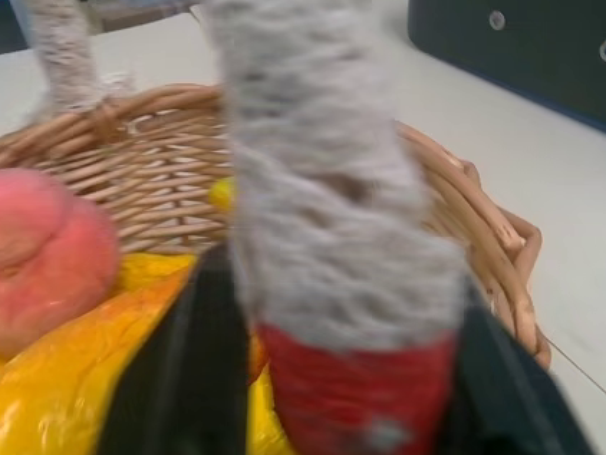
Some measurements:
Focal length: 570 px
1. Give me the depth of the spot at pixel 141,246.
Around 24.0 centimetres.
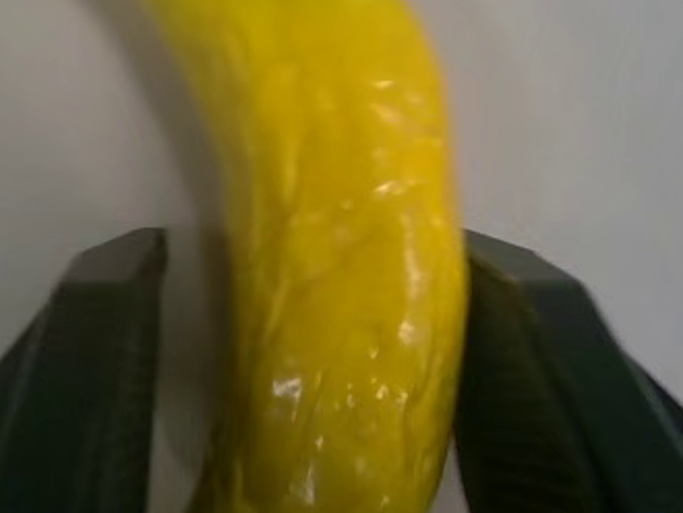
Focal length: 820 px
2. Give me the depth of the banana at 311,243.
Around 7.3 centimetres.
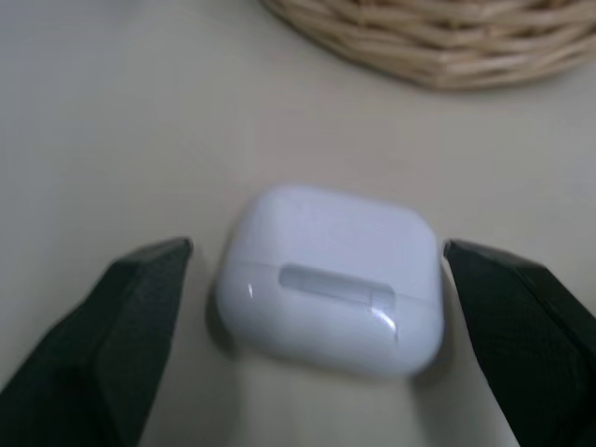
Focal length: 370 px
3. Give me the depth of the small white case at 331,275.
Around 8.8 centimetres.
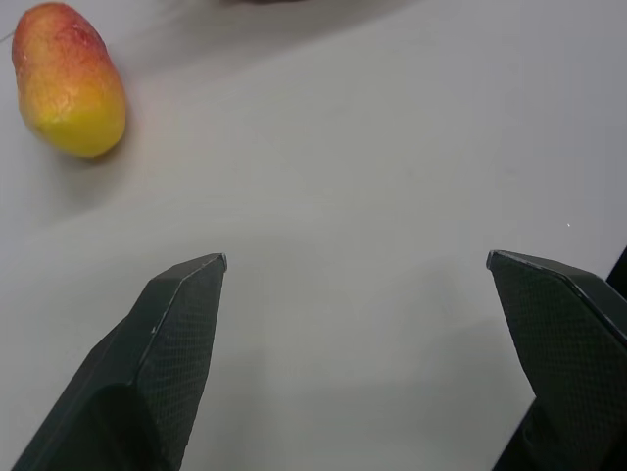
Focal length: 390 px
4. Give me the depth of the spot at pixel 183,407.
Around 7.0 centimetres.
